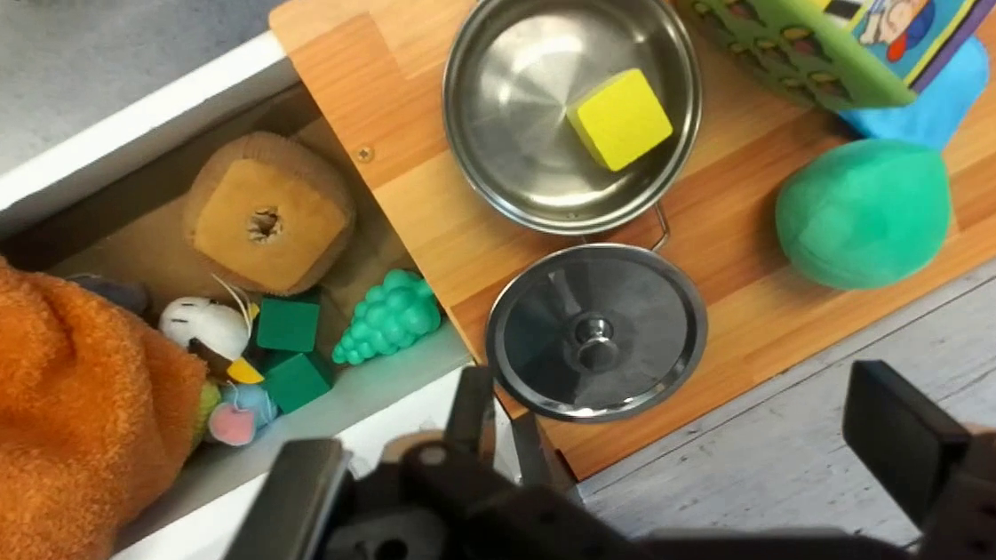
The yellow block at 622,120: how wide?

Approximately 3.2 cm

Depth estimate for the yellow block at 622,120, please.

Approximately 25.2 cm

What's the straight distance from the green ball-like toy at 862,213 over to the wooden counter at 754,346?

Approximately 8.8 cm

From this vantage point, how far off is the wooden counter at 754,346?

Approximately 31.7 cm

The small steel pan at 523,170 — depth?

Approximately 27.3 cm

